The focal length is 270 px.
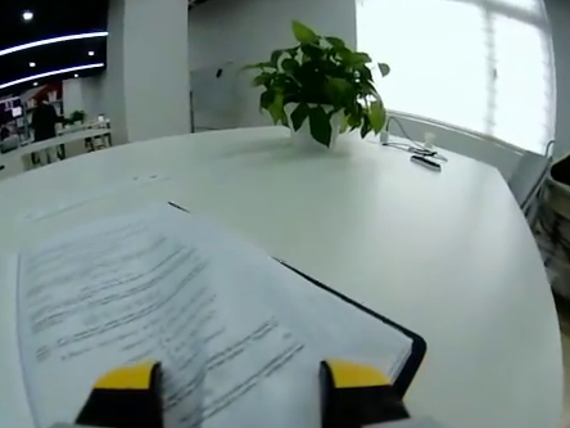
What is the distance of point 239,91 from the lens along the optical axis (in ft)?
9.511

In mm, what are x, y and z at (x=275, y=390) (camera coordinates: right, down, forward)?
(-2, 76, 99)

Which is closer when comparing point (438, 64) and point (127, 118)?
point (438, 64)

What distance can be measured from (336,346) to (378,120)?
29.79 inches

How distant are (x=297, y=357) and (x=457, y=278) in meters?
0.184

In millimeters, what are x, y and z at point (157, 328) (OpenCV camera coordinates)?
(-68, 62, 125)

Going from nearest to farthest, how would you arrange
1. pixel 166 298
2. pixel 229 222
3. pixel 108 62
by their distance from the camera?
pixel 166 298
pixel 229 222
pixel 108 62

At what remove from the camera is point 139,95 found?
2.208 m

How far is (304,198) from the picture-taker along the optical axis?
1.190 ft

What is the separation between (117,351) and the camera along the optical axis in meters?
0.105

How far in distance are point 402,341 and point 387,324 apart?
0.052 ft

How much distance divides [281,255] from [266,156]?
420 mm

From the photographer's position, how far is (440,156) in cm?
104.5

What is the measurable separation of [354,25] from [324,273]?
259.1 centimetres

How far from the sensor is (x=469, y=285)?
20.1 cm

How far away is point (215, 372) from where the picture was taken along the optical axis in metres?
0.105

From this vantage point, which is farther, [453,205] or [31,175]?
[31,175]

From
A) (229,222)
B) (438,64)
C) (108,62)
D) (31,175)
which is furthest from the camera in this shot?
(108,62)

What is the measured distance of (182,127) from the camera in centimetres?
274.4

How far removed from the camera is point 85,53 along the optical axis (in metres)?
4.205

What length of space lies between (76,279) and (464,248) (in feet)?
1.265

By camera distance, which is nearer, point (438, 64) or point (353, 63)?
point (353, 63)

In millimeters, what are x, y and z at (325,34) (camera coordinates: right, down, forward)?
(460, -1739, 2182)
